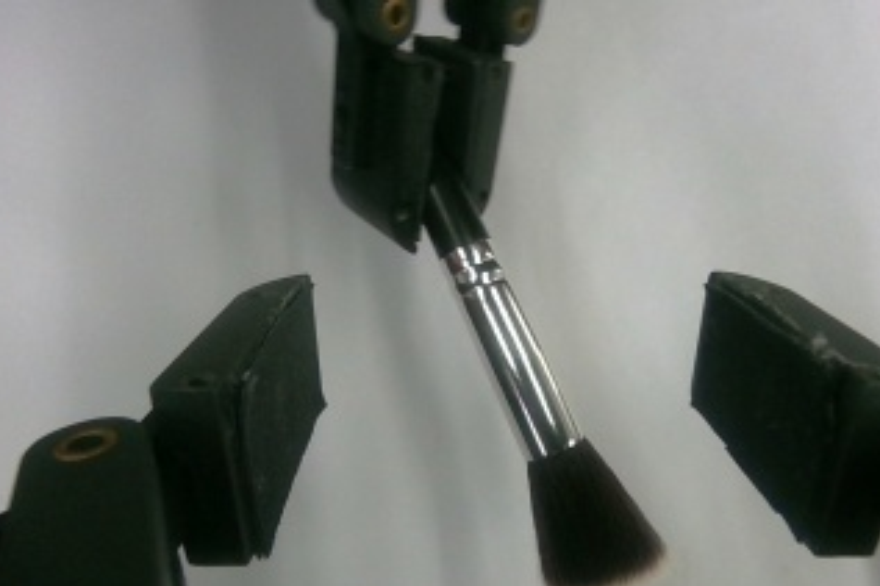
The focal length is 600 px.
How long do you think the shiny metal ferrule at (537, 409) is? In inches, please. Maybe 1.8 inches.
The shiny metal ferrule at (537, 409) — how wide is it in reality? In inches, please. Looks like 0.4 inches.
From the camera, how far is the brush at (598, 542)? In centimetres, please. I'd say 11.5 centimetres.
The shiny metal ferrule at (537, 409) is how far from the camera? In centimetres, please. Its depth is about 12.1 centimetres.
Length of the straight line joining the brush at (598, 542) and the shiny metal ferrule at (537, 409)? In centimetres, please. It comes to 2.8 centimetres.
